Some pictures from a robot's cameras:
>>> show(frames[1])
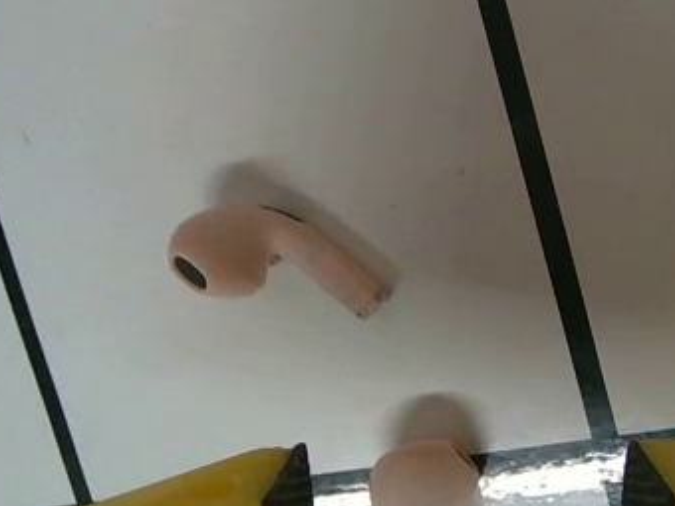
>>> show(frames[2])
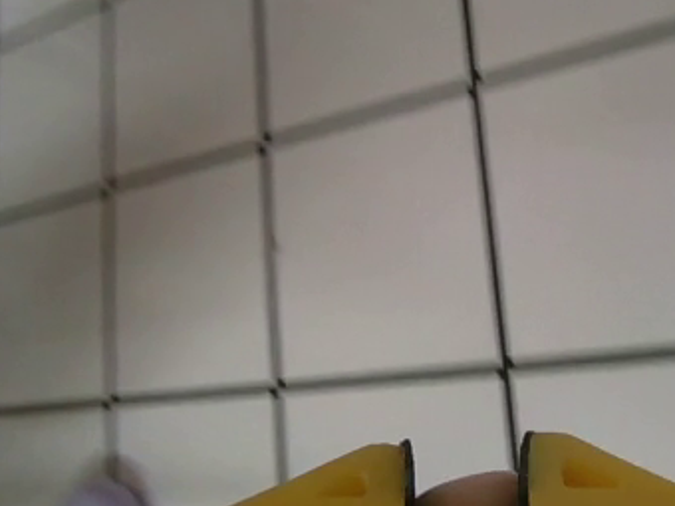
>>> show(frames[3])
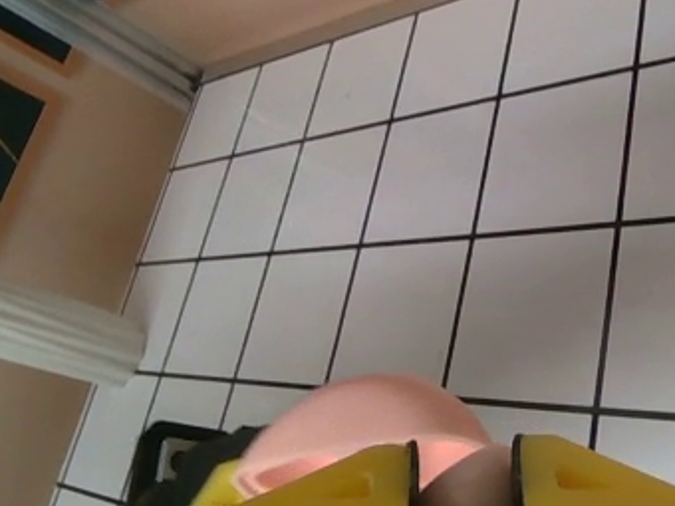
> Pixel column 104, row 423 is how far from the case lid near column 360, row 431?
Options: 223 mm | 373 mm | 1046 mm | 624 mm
624 mm
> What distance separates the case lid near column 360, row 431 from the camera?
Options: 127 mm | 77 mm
127 mm
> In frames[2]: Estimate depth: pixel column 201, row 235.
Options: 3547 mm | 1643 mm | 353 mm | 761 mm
353 mm
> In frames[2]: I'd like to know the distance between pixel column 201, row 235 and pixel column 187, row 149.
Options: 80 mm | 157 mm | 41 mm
41 mm
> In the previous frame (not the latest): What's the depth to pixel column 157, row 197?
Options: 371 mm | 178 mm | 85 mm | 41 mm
371 mm
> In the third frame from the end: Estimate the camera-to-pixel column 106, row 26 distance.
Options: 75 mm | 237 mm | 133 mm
133 mm
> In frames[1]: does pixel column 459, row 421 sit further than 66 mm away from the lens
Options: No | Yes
Yes
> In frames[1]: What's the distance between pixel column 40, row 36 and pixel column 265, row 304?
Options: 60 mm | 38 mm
60 mm
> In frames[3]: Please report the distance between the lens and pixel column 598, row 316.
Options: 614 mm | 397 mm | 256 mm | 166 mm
397 mm
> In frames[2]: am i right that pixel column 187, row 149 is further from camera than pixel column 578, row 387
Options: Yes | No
Yes
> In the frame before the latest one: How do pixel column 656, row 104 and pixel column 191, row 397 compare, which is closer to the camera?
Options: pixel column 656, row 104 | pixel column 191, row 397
pixel column 656, row 104
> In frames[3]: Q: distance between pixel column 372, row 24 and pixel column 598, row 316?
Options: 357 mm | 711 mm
357 mm
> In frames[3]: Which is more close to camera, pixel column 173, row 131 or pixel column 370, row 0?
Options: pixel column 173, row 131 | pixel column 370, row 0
pixel column 370, row 0
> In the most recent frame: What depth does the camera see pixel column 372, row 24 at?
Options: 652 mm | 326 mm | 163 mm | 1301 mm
652 mm
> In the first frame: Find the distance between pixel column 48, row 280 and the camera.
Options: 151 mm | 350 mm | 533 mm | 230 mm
151 mm
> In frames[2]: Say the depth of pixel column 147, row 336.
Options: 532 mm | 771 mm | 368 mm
368 mm
